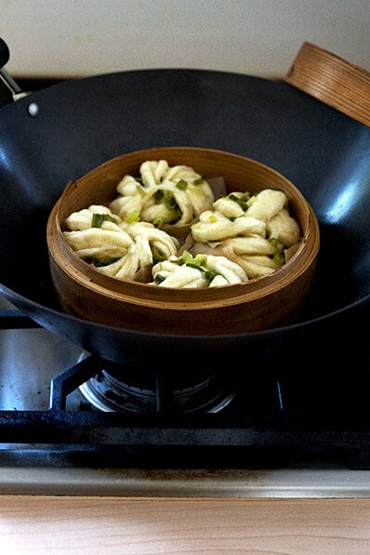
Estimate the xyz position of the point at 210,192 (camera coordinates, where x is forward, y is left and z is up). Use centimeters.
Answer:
(94, -3, 8)

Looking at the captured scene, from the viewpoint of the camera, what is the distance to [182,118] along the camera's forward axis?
1050 millimetres

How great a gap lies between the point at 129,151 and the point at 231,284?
0.33 meters

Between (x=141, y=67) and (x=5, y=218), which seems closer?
(x=5, y=218)

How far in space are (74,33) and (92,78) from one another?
0.24 metres

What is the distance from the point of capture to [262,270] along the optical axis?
0.84 m

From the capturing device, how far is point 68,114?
3.34 ft

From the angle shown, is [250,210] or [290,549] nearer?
[290,549]

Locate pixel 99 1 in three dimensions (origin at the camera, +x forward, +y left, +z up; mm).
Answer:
(1219, 112, 358)

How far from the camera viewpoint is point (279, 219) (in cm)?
89

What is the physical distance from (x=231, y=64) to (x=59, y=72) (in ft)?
0.77

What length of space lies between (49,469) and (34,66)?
0.68 m

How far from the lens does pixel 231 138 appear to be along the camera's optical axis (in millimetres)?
1049

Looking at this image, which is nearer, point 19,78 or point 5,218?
point 5,218

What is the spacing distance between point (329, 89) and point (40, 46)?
45 cm

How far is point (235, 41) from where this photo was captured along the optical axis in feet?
4.15

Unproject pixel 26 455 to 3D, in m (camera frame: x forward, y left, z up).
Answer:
(0.78, 0.13, -0.14)

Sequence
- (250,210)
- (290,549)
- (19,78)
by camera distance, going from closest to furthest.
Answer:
(290,549) < (250,210) < (19,78)

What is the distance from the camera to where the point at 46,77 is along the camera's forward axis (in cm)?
126

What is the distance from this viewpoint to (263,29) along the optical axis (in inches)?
49.3

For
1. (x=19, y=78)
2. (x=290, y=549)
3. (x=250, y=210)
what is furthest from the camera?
(x=19, y=78)

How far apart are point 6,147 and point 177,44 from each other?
15.5 inches

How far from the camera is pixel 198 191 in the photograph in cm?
92
